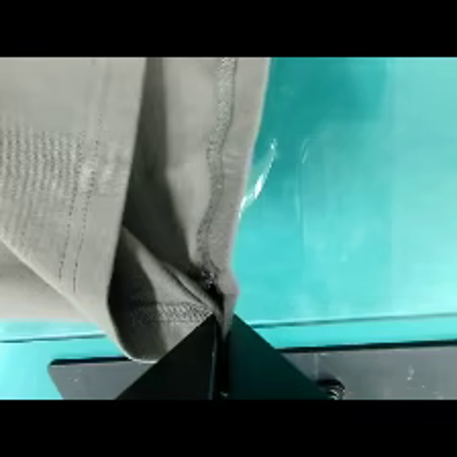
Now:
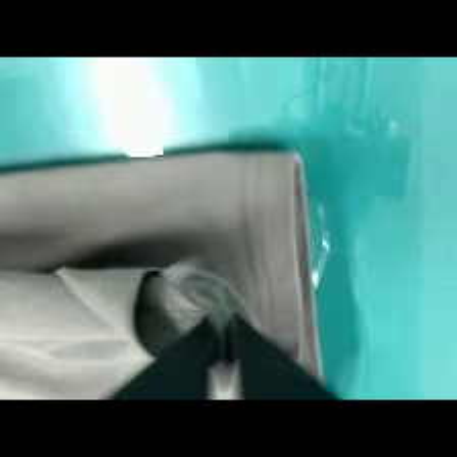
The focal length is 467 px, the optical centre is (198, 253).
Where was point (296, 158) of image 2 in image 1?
out of view
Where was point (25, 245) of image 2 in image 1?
out of view
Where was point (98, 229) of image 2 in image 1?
out of view
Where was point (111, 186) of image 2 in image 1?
out of view
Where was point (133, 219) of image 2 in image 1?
out of view
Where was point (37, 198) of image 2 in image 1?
out of view
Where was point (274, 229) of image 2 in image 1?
out of view
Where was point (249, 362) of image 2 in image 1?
on the gripper
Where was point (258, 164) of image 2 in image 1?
out of view
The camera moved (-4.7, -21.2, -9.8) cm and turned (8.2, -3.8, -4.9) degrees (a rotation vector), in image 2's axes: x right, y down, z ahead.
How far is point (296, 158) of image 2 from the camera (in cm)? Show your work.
In image 1: out of view, so can't triangulate
Depth by eye ≈ 20.4 cm
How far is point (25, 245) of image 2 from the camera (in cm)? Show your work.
In image 1: out of view, so can't triangulate
Depth by eye ≈ 23.2 cm
